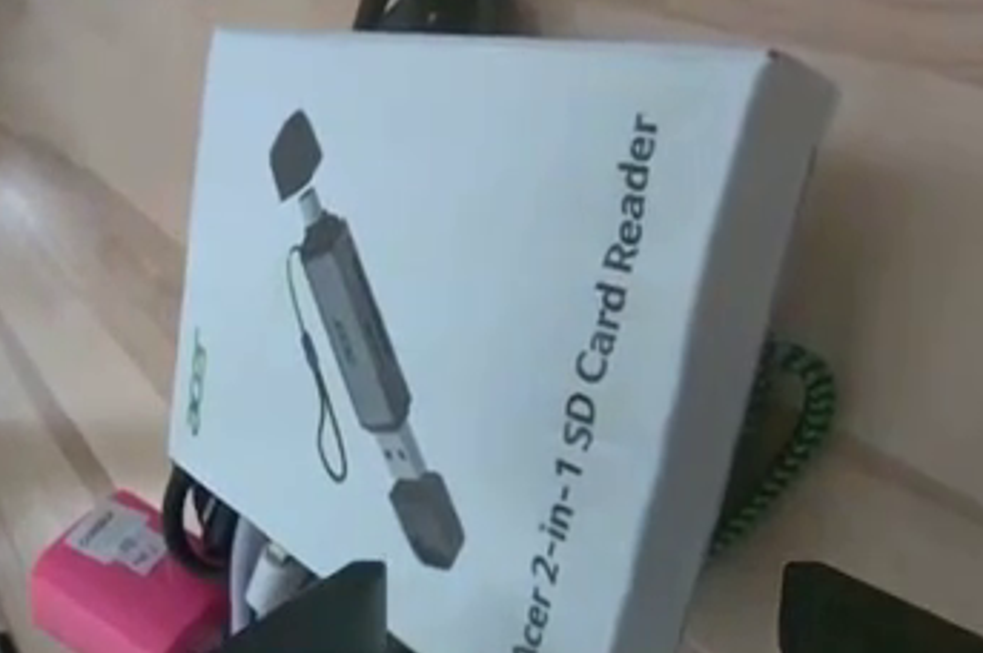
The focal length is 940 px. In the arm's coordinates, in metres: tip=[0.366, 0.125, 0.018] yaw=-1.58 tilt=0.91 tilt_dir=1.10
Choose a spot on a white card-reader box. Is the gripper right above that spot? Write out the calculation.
White card-reader box: at (474, 345)
Spot straight below the gripper: (594, 594)
Error right in the picture ≈ -0.018 m
Error up in the picture ≈ 0.031 m
Picture right, in the arm's axes = (cos(yaw), sin(yaw)) = (cos(-1.58), sin(-1.58)) = (-0.009, -1.000)
Picture up, in the arm's axes = (-sin(yaw), cos(yaw)) = (1.000, -0.009)
Move = error right · picture right + error up · picture up = -0.018 · (-0.009, -1.000) + 0.031 · (1.000, -0.009) = (0.031, 0.018) m
Target = tip + move = (0.366, 0.125) + (0.031, 0.018) = (0.397, 0.143) m
Distance to move = √(0.031² + 0.018²) = 0.036 m
Lined up (within 0.02 m)? 0.036 ≥ 0.02, so no
